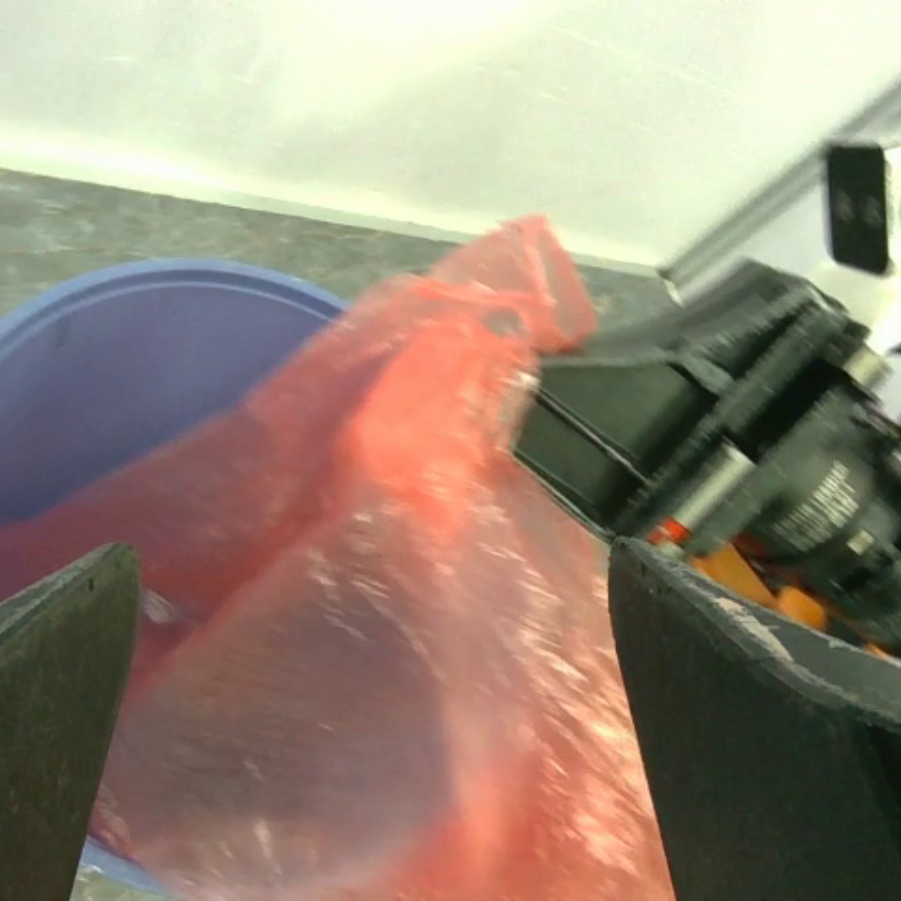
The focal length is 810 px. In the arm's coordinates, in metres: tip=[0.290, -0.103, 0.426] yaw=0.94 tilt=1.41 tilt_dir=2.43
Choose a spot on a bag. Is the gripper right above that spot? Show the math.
Bag: at (417, 620)
Going straight down, the gripper lands at: (57, 798)
Error right in the picture ≈ 0.041 m
Error up in the picture ≈ 0.010 m
Picture right, in the arm's axes = (cos(yaw), sin(yaw)) = (cos(0.94), sin(0.94)) = (0.590, 0.808)
Picture up, in the arm's axes = (-sin(yaw), cos(yaw)) = (-0.808, 0.590)
Move = error right × picture right + error up × picture up = 0.041 × (0.590, 0.808) + 0.010 × (-0.808, 0.590) = (0.016, 0.039) m
Target = tip + move = (0.290, -0.103) + (0.016, 0.039) = (0.306, -0.064) m
Length of the move = √(0.016² + 0.039²) = 0.042 m
Lined up (within 0.02 m)? 0.042 ≥ 0.02, so no
